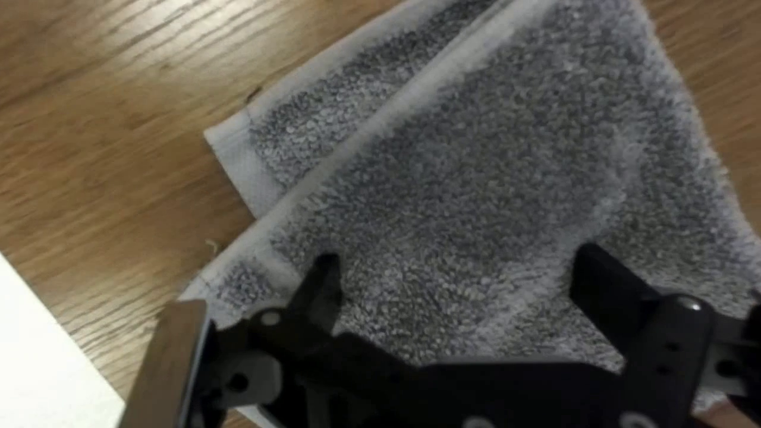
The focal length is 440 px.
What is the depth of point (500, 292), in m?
0.158
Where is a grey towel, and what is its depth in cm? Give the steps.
Position in the image: (476, 179)
Edge pixels: (233, 184), (731, 184)
Apparent size = 731 − 233 = 498 px
Real size ≈ 17.3 cm
Depth = focal length × real size / apparent size = 440 × 17.3 / 498 = 15.3 cm
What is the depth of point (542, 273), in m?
0.158
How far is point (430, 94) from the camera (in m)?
0.141
